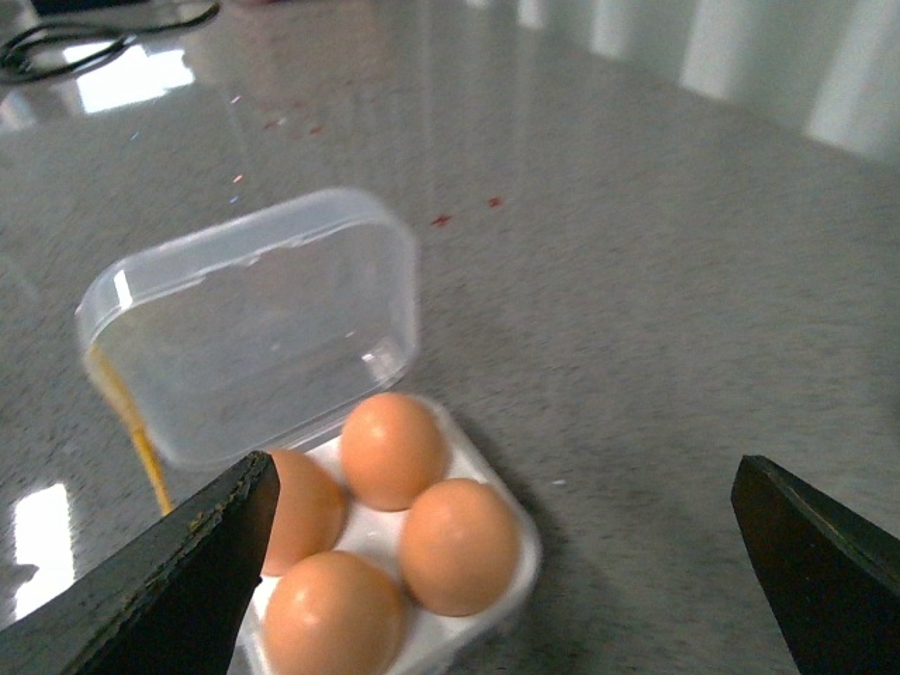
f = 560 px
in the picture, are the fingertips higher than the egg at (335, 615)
yes
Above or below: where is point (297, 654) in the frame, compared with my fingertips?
below
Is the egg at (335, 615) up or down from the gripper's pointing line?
down
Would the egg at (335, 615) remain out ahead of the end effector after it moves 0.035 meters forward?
no
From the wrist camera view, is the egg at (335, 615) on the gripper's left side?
yes
